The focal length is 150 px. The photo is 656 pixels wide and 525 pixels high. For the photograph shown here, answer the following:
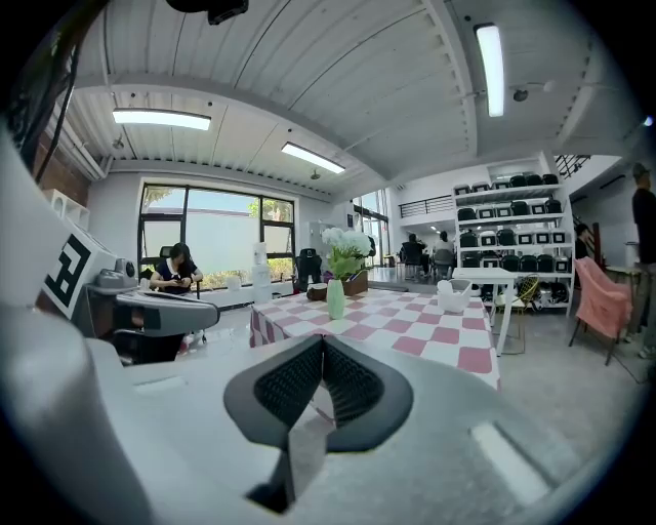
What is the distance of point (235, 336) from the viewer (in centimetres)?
178.7

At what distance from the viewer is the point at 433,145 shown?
2.075 metres

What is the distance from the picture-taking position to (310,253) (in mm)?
2836

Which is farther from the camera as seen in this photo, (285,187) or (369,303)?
(285,187)

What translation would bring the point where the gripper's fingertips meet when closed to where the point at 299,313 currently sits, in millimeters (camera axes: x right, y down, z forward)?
(-83, 143, 435)

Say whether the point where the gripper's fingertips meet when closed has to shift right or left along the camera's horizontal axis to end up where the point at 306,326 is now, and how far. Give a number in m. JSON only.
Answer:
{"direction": "left", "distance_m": 0.044}

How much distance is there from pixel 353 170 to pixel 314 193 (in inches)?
53.10

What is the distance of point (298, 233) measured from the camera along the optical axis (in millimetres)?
3999

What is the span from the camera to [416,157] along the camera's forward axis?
2528 mm

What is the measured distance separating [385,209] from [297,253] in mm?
3679

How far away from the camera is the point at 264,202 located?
3.655m

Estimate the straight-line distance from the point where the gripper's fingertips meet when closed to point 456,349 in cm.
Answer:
33.0

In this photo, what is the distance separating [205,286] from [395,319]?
3603mm

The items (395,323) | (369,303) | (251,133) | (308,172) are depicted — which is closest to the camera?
(395,323)

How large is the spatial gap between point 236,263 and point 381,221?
4979 millimetres

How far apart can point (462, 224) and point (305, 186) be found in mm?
3635

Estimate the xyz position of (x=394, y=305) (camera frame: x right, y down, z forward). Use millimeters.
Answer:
(271, 178, 561)

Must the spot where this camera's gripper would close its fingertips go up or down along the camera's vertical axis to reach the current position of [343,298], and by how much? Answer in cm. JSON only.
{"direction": "down", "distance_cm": 7.1}

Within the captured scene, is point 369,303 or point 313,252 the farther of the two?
point 313,252

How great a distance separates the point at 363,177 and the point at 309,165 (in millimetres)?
1440

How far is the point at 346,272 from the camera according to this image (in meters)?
0.464

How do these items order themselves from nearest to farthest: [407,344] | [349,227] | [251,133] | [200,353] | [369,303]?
1. [407,344]
2. [369,303]
3. [200,353]
4. [251,133]
5. [349,227]

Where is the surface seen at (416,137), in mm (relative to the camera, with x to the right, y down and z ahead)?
(1545, -2039, 1978)

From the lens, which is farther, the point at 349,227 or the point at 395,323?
the point at 349,227

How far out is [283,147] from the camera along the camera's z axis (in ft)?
6.018

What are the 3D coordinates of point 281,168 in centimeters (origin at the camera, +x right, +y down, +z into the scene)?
(-92.2, -193.8, 297.8)

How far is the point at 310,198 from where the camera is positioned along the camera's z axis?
418.9 cm
